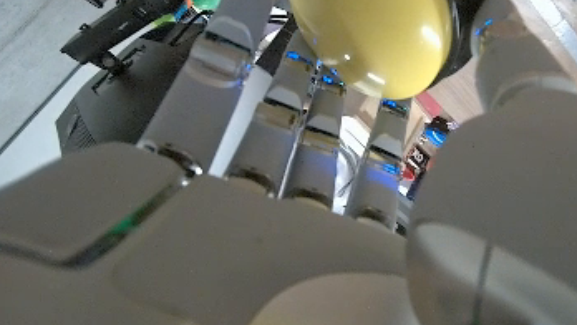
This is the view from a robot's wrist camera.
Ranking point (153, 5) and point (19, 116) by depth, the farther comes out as point (19, 116).
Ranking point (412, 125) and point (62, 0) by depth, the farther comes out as point (62, 0).
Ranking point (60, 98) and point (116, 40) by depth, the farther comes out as point (60, 98).
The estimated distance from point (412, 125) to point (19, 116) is 1.84 meters.
